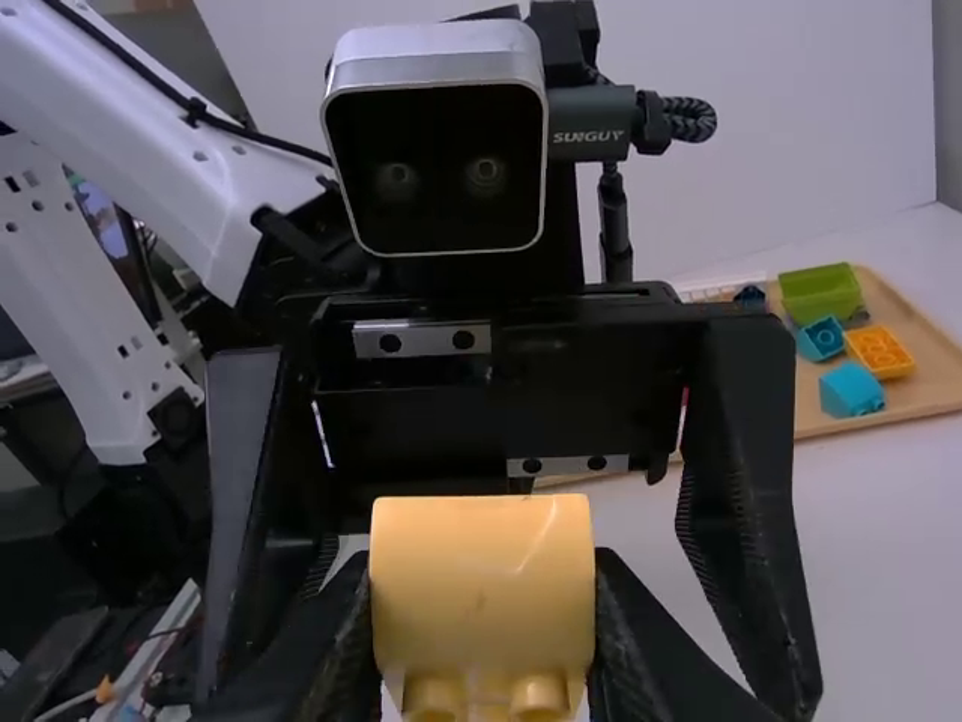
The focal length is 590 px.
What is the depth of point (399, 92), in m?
0.100
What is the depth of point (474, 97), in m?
0.100
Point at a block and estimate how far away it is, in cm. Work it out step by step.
Position in the image: (850, 391)
Edge pixels: (844, 364), (856, 415)
Span in pixels = √((856 - 844)² + (415 - 364)²) = 52 px
Real span ≈ 4.1 cm
Distance from the camera = focal length × real span / span in pixels = 590 × 4.1 / 52 = 46.5 cm
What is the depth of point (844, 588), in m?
0.342
